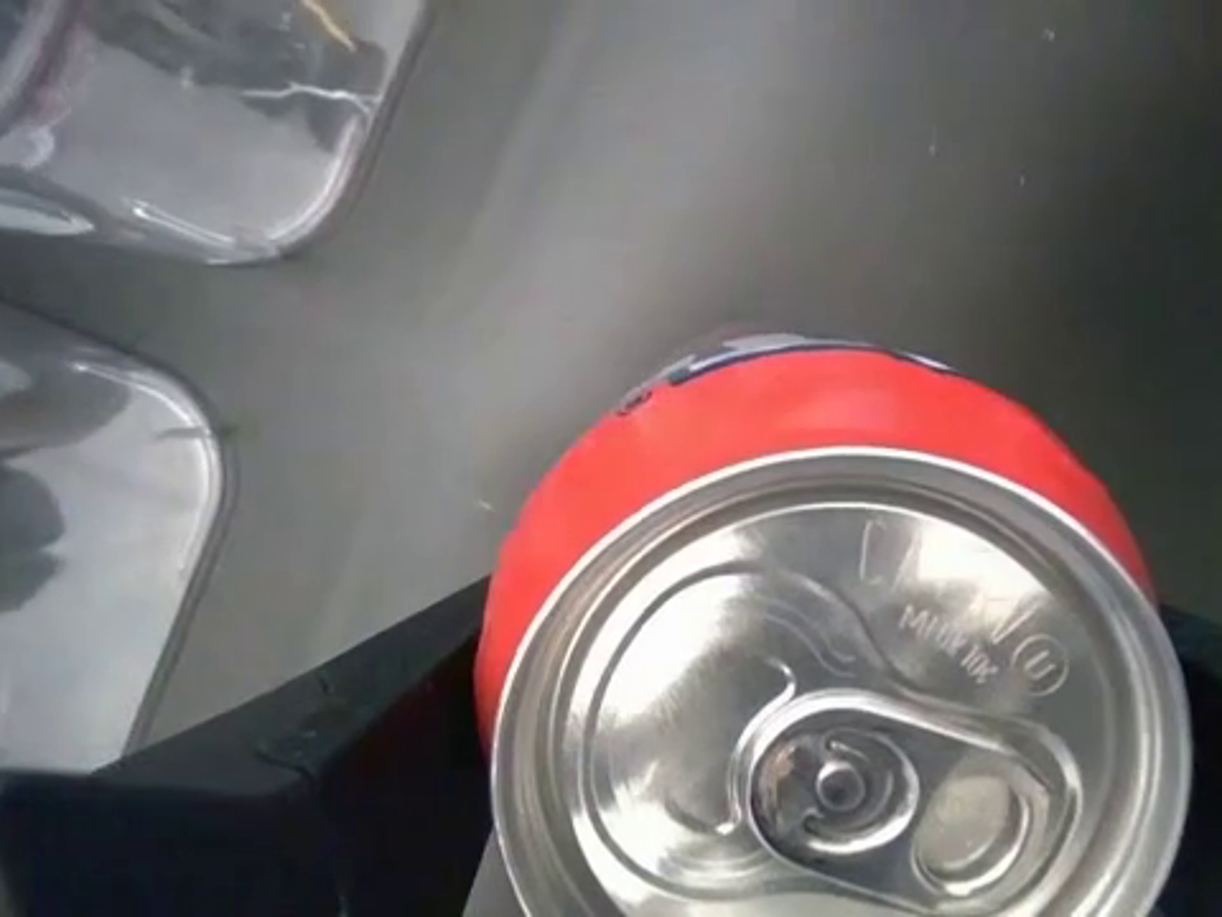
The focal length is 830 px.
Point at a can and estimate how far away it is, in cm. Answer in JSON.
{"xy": [833, 699], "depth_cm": 7.6}
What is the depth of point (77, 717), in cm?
19.7
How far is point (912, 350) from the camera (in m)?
0.205
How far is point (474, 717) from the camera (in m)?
0.085
